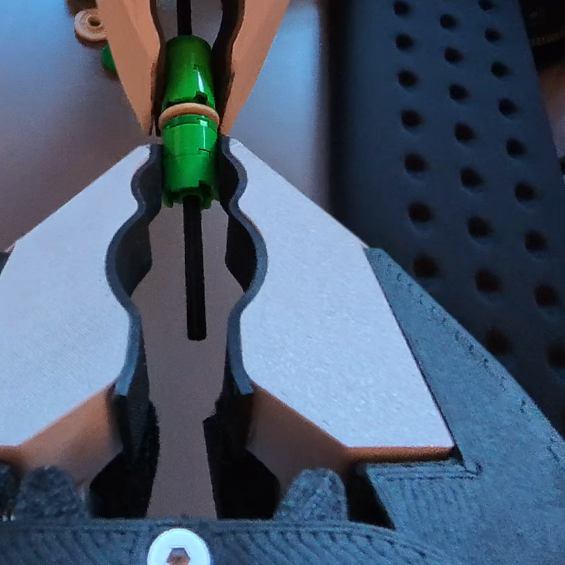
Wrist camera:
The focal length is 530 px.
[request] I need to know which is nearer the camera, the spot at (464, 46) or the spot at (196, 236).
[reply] The spot at (196, 236).
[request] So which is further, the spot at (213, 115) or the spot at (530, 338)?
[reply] The spot at (530, 338).
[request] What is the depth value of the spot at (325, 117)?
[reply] 22.8 centimetres.
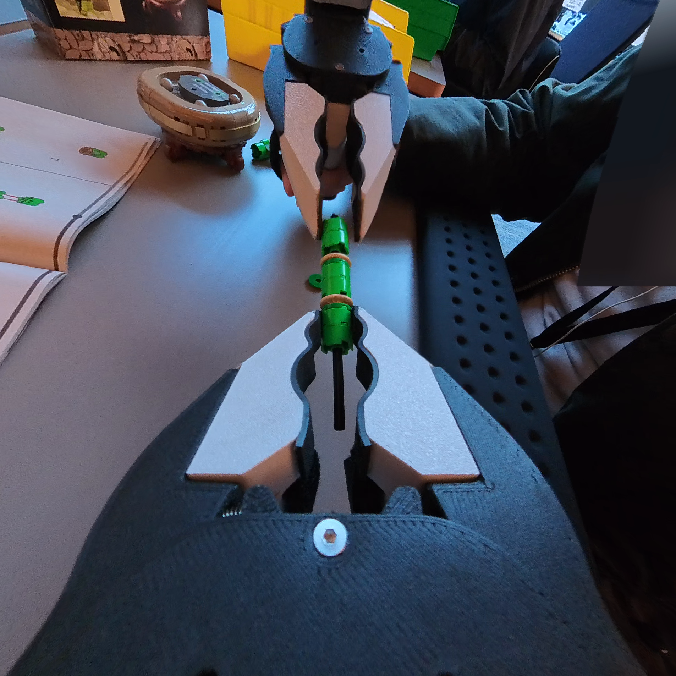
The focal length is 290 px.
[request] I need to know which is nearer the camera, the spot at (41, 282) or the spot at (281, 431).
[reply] The spot at (281, 431).
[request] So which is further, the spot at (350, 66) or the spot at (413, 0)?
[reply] The spot at (413, 0).
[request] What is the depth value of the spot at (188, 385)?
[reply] 17.1 centimetres.
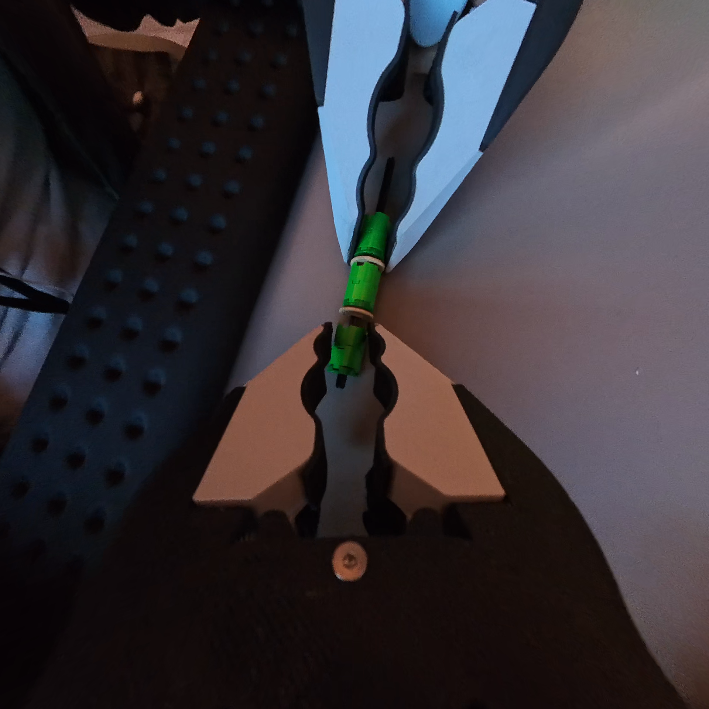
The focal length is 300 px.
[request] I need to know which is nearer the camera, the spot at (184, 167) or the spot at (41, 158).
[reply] The spot at (184, 167).
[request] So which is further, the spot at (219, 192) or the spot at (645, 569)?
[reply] The spot at (219, 192).
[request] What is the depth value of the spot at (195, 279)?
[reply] 15.3 centimetres.
